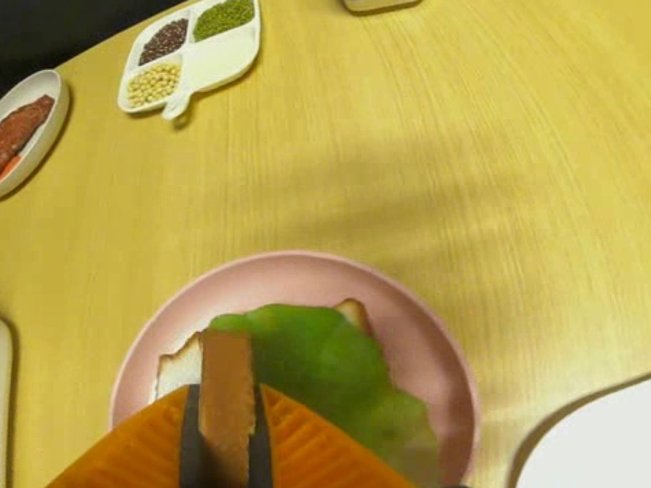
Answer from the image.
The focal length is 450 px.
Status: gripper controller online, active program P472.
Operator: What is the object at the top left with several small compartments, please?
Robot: A white divided dish
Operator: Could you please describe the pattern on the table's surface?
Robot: Fine wood grain lines
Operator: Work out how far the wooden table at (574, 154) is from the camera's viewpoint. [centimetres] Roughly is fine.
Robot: 24 centimetres or so.
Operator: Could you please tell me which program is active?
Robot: The active program is P472.
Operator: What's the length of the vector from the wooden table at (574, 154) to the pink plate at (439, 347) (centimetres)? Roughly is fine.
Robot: Estimated: 15 centimetres.
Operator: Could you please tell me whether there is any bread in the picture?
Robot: Yes, there is.
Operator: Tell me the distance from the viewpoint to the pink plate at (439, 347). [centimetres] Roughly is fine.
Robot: 21 centimetres.
